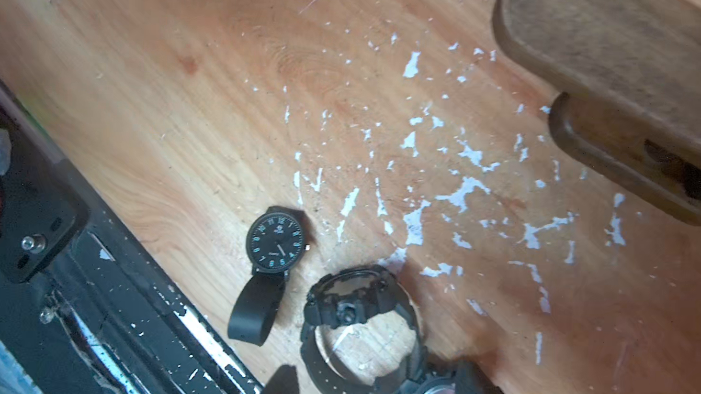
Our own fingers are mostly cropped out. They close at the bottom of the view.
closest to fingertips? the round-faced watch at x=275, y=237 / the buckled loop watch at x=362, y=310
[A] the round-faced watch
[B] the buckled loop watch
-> [B] the buckled loop watch
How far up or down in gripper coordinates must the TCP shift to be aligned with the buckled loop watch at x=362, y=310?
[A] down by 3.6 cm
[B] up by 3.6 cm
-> [A] down by 3.6 cm
